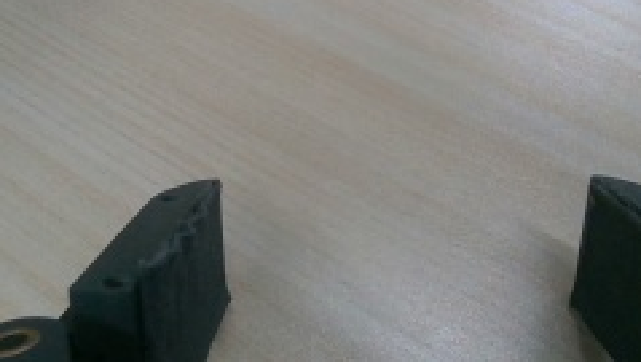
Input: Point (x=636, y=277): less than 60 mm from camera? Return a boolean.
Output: False
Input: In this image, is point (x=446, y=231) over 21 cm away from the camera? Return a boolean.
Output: False
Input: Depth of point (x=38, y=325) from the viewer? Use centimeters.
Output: 6.4 cm
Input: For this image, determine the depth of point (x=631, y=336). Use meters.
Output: 0.077 m
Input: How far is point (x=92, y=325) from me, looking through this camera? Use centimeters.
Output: 6.4 cm
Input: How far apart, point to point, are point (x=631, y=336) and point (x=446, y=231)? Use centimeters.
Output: 4.5 cm
